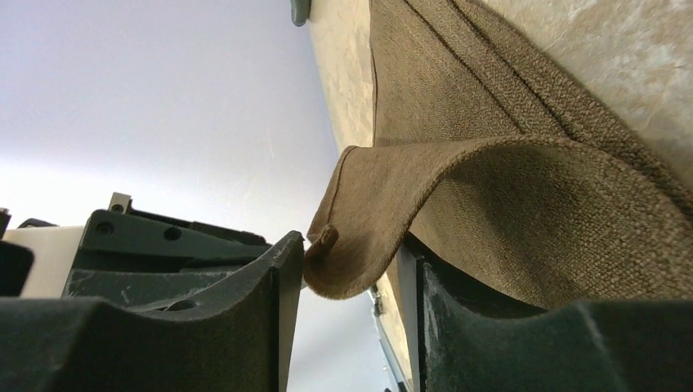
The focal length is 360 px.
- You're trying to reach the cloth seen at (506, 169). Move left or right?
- Right.
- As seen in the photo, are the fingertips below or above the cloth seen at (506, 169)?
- Below.
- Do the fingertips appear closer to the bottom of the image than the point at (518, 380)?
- No.
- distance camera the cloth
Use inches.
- 5 inches.
